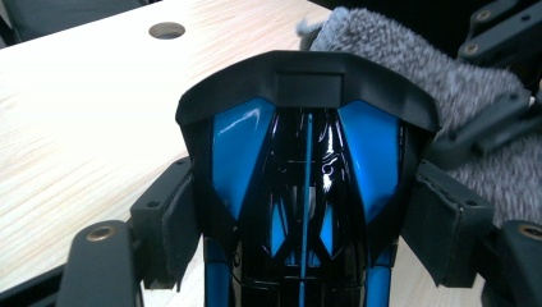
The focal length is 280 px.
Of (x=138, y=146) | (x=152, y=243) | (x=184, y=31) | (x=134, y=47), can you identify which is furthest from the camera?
(x=184, y=31)

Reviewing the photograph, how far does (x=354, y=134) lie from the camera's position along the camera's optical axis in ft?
0.23

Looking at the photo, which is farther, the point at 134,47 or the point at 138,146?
the point at 134,47

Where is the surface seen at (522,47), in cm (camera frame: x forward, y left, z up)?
(13.1, -11.9, 5.0)

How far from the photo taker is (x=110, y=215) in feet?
0.70

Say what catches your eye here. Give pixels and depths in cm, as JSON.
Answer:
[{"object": "glossy blue-and-black toy car", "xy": [307, 166], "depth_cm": 7.3}]

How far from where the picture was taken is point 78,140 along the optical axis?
0.26m

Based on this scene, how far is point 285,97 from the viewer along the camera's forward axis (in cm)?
6.9

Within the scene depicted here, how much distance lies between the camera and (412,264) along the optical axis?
210 millimetres

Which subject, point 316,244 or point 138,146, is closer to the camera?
point 316,244

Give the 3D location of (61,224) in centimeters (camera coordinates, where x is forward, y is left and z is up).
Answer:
(20.4, 15.6, -5.3)

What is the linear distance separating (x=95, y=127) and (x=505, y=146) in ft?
1.01

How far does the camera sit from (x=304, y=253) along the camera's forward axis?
0.08 m

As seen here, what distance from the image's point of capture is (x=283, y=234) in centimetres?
7.7

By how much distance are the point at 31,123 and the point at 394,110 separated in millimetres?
324

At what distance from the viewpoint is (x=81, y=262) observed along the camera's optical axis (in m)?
0.05

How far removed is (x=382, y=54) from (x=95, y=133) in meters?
0.26

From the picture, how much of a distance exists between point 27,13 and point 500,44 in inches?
48.08
